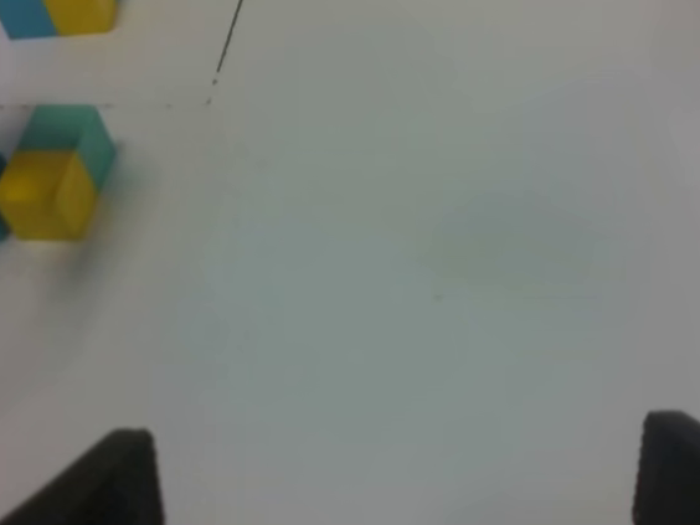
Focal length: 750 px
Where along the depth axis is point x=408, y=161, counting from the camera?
Roughly 18.6 inches from the viewpoint.

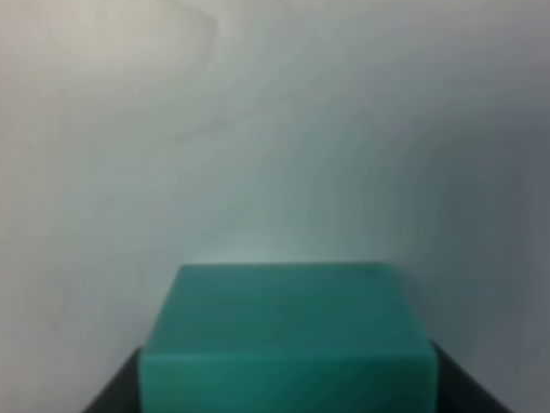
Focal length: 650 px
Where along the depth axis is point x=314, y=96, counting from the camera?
Roughly 4.5 inches from the viewpoint.

